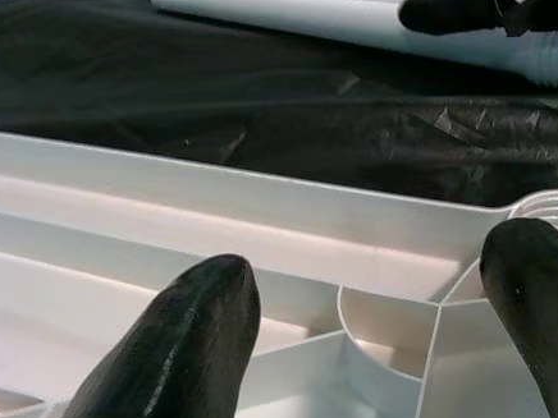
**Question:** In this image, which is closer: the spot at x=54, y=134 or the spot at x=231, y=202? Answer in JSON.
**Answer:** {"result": "spot at x=231, y=202"}

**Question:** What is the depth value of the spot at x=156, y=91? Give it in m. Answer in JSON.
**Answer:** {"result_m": 0.378}

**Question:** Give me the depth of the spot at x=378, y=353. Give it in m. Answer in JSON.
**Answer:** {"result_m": 0.204}

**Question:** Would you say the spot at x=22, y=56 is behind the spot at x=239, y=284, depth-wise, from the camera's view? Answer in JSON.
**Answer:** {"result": true}

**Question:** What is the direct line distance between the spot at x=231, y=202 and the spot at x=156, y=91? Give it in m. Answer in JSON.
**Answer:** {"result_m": 0.159}

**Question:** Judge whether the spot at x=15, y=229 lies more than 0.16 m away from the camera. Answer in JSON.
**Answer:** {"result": true}

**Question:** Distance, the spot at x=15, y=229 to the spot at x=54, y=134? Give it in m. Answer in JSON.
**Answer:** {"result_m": 0.101}

